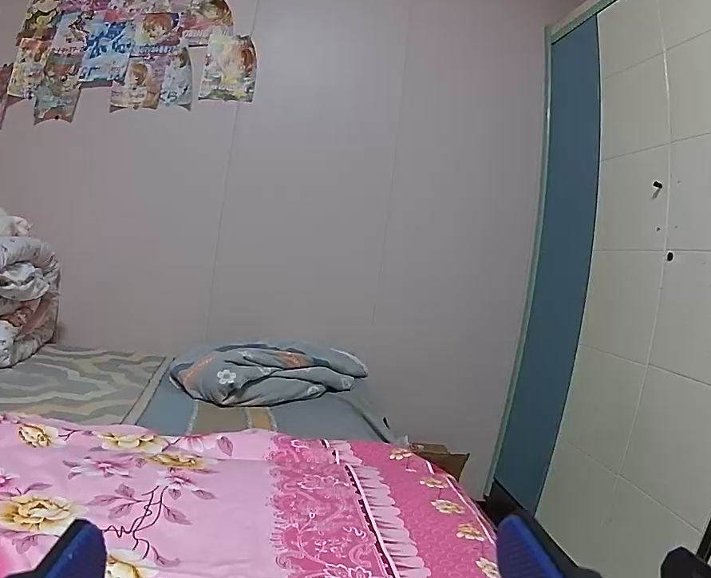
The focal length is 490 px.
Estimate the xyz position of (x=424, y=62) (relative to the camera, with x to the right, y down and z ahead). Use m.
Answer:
(0.291, -0.921, 1.824)

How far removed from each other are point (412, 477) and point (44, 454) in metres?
0.60

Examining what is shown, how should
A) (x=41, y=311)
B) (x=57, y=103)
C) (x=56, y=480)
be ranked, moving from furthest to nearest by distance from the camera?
(x=57, y=103) → (x=41, y=311) → (x=56, y=480)

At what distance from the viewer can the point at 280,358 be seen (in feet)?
4.50

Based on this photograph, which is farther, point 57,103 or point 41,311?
point 57,103

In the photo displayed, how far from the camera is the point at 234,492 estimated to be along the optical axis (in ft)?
2.02

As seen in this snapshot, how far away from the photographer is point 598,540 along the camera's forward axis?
3.825 ft

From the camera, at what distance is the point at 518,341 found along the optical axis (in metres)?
1.91

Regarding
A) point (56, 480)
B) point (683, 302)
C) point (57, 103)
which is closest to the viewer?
point (56, 480)

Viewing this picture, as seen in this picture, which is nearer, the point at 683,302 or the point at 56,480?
the point at 56,480

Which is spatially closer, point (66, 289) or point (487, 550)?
point (487, 550)

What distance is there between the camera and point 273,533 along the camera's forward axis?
52.5 cm

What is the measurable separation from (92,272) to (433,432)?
146.8cm

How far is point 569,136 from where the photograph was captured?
5.638ft

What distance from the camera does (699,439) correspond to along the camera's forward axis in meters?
0.92

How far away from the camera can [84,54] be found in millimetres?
1619

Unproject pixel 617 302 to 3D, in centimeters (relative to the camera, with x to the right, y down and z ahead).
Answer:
(79.7, 0.9, 134.6)

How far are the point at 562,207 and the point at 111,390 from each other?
5.413ft

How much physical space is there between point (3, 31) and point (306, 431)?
2127 millimetres

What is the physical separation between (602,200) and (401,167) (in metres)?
0.74

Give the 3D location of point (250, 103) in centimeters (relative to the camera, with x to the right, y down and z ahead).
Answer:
(-37.3, -71.3, 173.4)

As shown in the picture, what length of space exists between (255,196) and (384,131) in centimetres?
54.3

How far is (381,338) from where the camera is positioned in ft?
6.02
